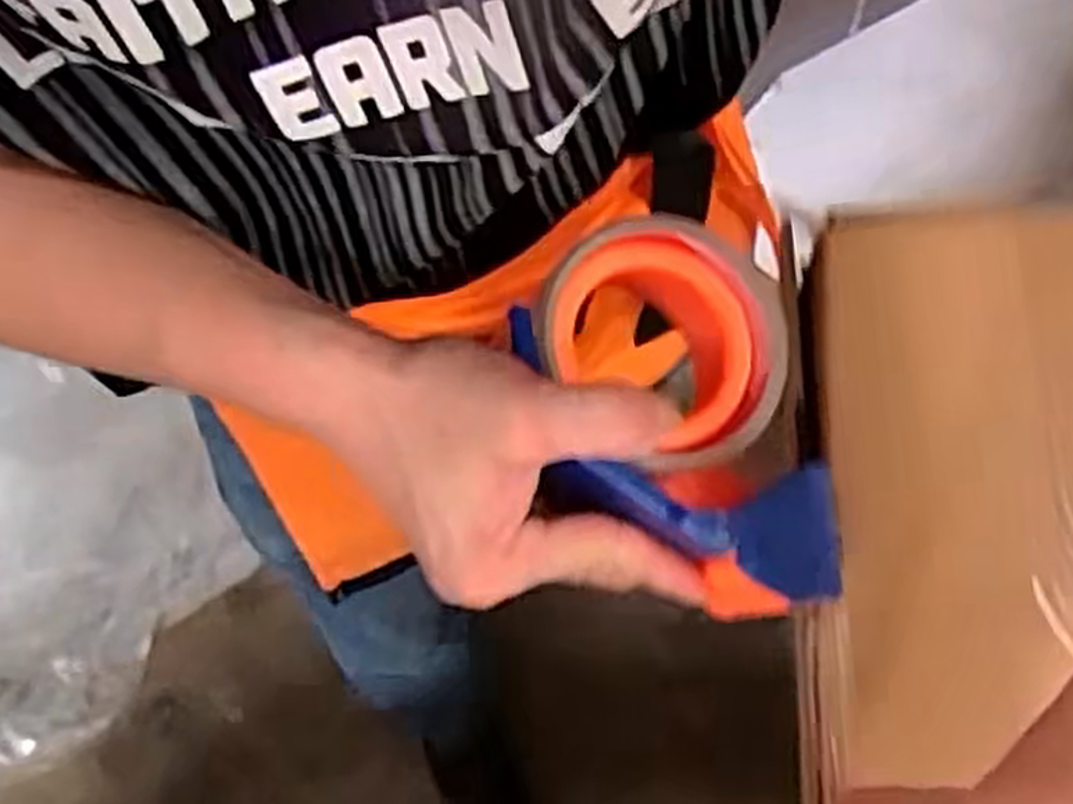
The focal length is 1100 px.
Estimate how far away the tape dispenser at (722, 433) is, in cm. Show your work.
Endpoints: (640, 217), (720, 619)
Physical span ~ 14.2 cm
Apparent span = sqrt((720 - 640)**2 + (619 - 217)**2) = 410 px
Depth = focal length * physical span / apparent span = 1100 * 14.2 / 410 = 38.1 cm
